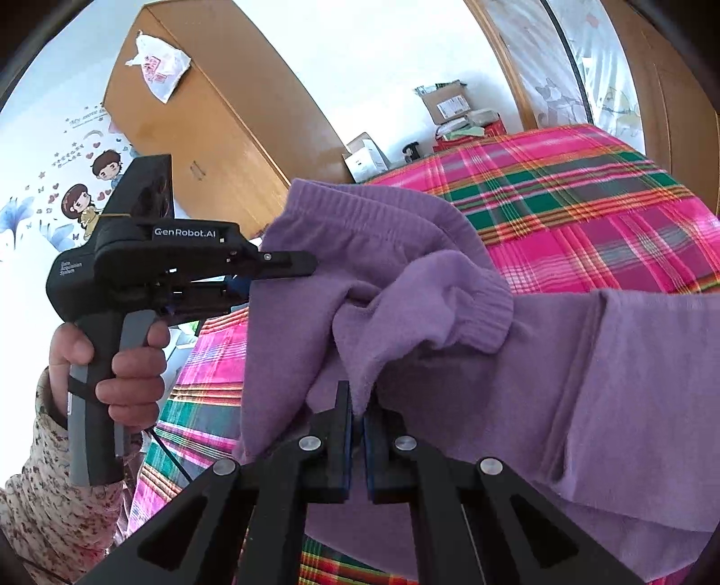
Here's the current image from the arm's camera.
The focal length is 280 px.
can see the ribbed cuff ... YES
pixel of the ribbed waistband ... (360, 212)
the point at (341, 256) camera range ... 0.18 meters
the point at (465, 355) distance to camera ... 0.16 meters
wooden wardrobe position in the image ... (216, 126)
